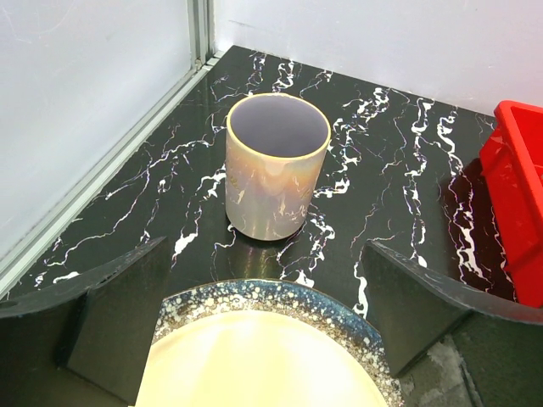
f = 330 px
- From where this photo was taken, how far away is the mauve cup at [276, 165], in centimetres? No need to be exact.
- about 25 cm
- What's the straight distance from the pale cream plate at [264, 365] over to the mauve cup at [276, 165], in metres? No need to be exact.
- about 0.15 m
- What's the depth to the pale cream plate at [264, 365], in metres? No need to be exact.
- about 0.25 m
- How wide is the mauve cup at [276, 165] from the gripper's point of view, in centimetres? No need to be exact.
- about 8 cm
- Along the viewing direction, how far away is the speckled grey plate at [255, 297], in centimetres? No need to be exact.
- about 28 cm
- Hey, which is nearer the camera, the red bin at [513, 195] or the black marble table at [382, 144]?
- the red bin
